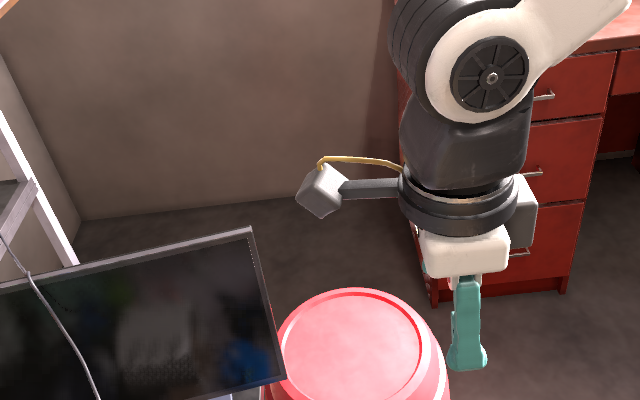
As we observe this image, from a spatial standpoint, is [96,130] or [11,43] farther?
[96,130]

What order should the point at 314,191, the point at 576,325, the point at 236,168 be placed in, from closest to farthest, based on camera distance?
the point at 314,191, the point at 576,325, the point at 236,168

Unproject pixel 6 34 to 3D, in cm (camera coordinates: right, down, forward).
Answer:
(-92.7, -49.0, 172.7)

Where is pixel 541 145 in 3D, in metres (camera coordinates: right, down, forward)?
(0.498, -0.123, 1.313)

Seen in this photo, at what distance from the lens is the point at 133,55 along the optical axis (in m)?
1.79

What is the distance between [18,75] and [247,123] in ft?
2.36

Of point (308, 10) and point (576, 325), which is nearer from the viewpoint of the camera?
point (576, 325)

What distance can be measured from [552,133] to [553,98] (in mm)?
114

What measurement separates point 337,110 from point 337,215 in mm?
365

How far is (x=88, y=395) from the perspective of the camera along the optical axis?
26.67 inches

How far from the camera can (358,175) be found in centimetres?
210.7

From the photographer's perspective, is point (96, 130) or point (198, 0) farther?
point (96, 130)

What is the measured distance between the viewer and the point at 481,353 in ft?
1.21

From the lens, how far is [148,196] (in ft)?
6.96

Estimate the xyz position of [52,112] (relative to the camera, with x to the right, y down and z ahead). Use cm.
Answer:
(-86.7, -28.4, 189.3)

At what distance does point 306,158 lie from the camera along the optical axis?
6.727 feet

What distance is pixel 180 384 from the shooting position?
697 millimetres

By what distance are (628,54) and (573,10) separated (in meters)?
1.08

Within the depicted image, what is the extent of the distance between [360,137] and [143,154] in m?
0.75

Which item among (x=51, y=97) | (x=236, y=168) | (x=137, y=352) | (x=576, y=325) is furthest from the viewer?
(x=236, y=168)

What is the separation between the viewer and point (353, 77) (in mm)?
1865

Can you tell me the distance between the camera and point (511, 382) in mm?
1459

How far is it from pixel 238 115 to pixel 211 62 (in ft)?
0.66
